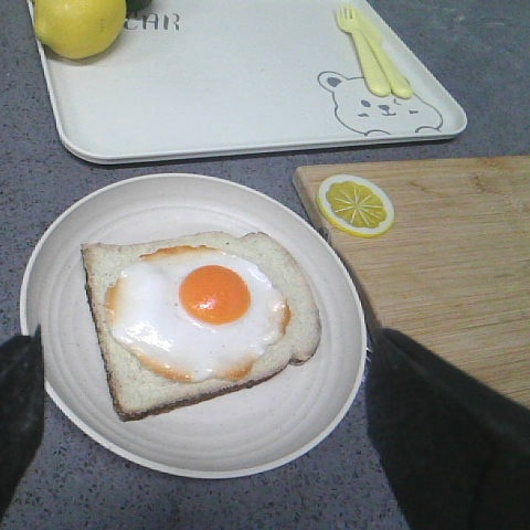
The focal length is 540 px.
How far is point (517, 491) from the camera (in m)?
0.065
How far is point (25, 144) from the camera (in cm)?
39.6
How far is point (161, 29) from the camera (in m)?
0.525
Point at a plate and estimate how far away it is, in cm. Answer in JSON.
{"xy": [248, 431], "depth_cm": 29.4}
